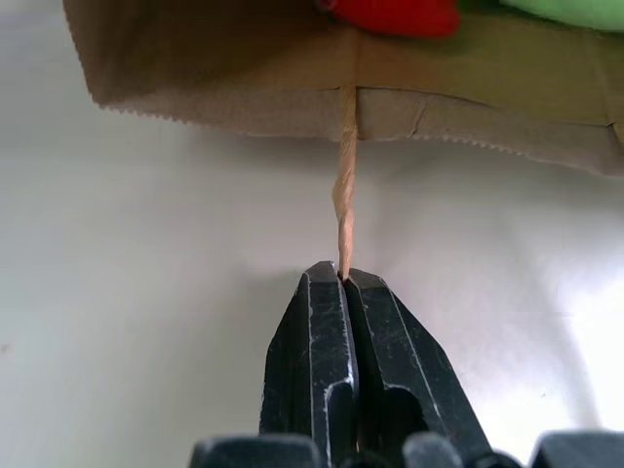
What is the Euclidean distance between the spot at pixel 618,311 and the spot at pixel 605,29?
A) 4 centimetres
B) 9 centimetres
B) 9 centimetres

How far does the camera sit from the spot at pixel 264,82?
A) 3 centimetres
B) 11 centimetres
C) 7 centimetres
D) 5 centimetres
B) 11 centimetres

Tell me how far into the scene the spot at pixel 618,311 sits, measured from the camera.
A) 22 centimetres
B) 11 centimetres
B) 11 centimetres

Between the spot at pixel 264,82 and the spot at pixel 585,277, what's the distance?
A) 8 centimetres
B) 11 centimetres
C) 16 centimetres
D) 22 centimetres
B) 11 centimetres

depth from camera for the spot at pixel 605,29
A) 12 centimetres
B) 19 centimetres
A) 12 centimetres

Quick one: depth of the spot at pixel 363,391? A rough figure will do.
6 centimetres

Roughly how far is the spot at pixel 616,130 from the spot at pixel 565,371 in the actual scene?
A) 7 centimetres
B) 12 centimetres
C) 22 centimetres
A) 7 centimetres

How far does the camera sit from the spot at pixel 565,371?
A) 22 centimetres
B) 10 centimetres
B) 10 centimetres

